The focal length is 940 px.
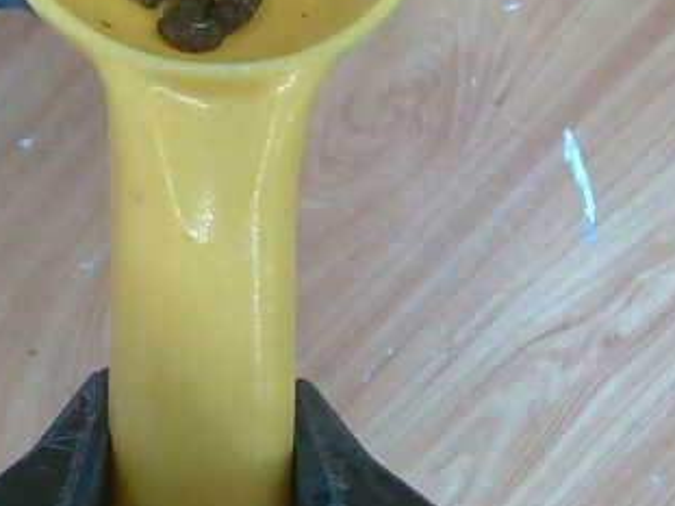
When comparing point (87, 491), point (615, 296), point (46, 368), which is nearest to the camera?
point (87, 491)

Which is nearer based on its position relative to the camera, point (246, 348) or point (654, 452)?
point (246, 348)

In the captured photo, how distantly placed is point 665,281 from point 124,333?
210 millimetres

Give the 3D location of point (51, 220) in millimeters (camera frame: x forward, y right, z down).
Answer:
(266, -84, -9)

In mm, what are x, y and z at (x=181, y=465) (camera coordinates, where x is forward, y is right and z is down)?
(110, -19, 26)

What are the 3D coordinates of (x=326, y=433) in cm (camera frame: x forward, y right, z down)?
(12.1, -0.2, 2.3)

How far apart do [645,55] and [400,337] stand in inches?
4.33

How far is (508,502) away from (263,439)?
17.7 centimetres

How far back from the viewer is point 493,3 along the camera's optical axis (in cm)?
28.7

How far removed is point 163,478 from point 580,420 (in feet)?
0.628

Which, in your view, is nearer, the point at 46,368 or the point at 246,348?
the point at 246,348

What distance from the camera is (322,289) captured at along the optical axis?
0.897ft

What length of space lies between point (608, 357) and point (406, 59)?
0.104 meters

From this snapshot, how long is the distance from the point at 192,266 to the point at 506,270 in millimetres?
181

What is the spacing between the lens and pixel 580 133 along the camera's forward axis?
0.938 ft

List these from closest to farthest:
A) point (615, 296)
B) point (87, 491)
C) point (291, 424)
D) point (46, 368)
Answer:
point (87, 491), point (291, 424), point (46, 368), point (615, 296)

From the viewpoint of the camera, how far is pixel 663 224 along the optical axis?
28.6 centimetres

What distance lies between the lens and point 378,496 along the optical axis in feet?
0.330

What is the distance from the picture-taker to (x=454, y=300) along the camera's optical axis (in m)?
0.277

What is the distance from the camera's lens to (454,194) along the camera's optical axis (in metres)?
0.280

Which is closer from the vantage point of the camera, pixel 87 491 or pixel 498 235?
pixel 87 491

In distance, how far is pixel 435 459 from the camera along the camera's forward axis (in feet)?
0.894

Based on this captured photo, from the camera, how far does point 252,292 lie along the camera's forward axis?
4.45 inches
